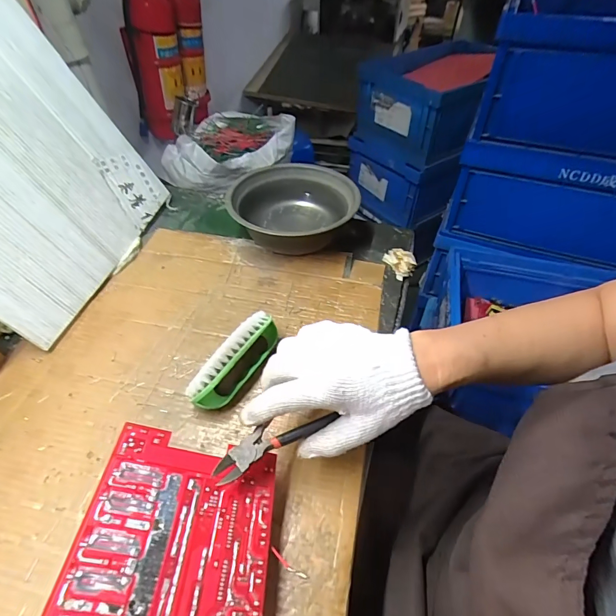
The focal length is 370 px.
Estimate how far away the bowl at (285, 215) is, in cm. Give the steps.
Edge pixels: (225, 206), (360, 206)
True span across the line of sight ≈ 20.4 cm
Span in the image = 360 - 225 = 135 px
Depth = focal length · true span / span in the image = 370 · 20.4 / 135 = 55.9 cm
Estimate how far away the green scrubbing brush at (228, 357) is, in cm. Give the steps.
Edge pixels: (271, 316), (195, 406)
True span across the line of sight ≈ 12.5 cm
Span in the image = √((271 - 195)² + (406 - 316)²) = 118 px
Depth = focal length · true span / span in the image = 370 · 12.5 / 118 = 39.2 cm
